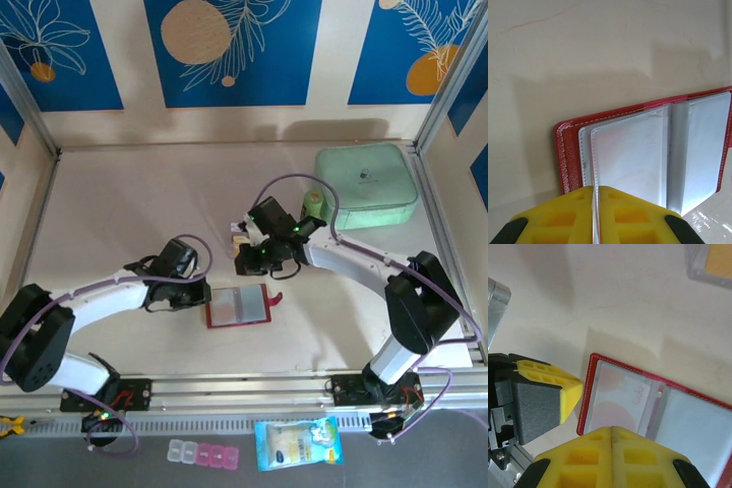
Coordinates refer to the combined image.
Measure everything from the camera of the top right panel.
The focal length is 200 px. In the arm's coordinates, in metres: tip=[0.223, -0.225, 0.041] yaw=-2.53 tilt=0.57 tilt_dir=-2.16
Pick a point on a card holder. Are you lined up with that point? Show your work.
Card holder: at (567, 152)
Where the gripper would land: (578, 178)
Offset right in the picture ≈ -0.005 m
Offset up in the picture ≈ 0.016 m
Picture right, in the arm's axes = (cos(yaw), sin(yaw)) = (cos(-2.53), sin(-2.53)) = (-0.819, -0.574)
Picture up, in the arm's axes = (-sin(yaw), cos(yaw)) = (0.574, -0.819)
Move = offset right * picture right + offset up * picture up = -0.005 * (-0.819, -0.574) + 0.016 * (0.574, -0.819) = (0.013, -0.010) m
Target = tip + move = (0.223, -0.225) + (0.013, -0.010) = (0.236, -0.235) m
Distance to move = sqrt(0.013^2 + (-0.010)^2) = 0.016 m
Lined up (within 0.02 m)? 0.016 < 0.02, so yes
